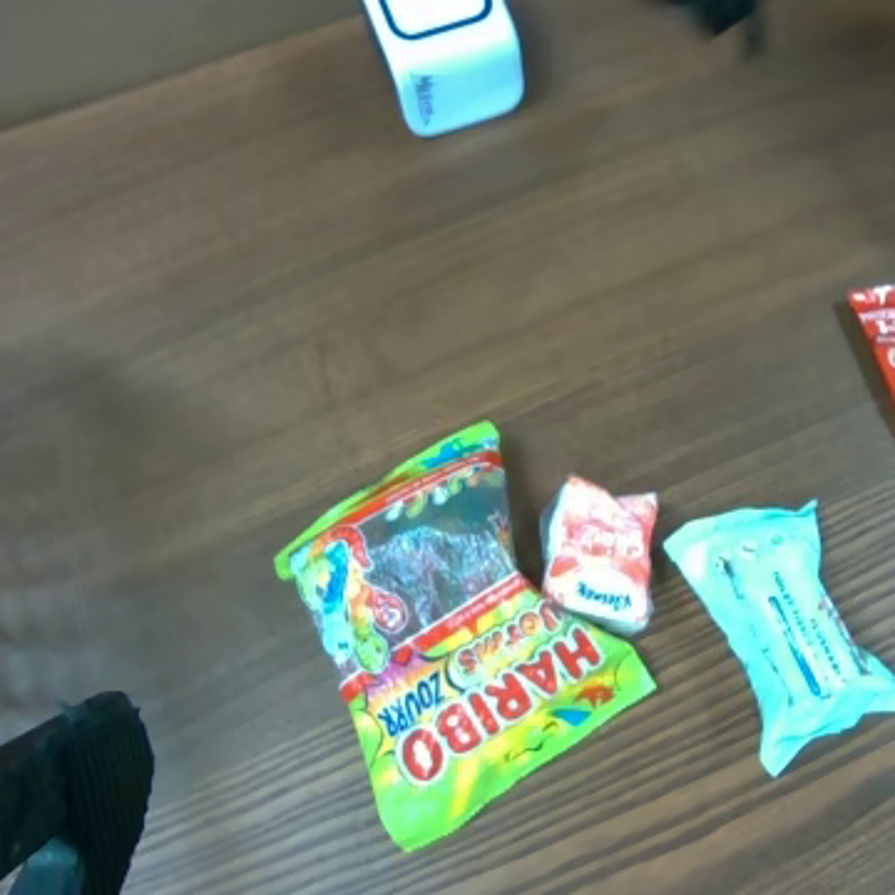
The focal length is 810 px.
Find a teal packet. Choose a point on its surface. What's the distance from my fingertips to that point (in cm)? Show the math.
Where the fingertips would meet: at (546, 734), depth ≈ 9.5 cm
Teal packet: at (747, 550), depth ≈ 40.3 cm
Forward = object depth − fingertip depth = 40.3 − 9.5 = 30.8 cm
Right of the fingertips ≈ 9.7 cm
Down from the fingertips ≈ 1.7 cm
Total distance = √(forward² + right² + down²) = √(30.8² + 9.7² + 1.7²) = 32.3 cm
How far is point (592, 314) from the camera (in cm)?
50.7
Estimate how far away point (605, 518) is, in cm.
41.5
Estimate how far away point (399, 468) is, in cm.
43.5
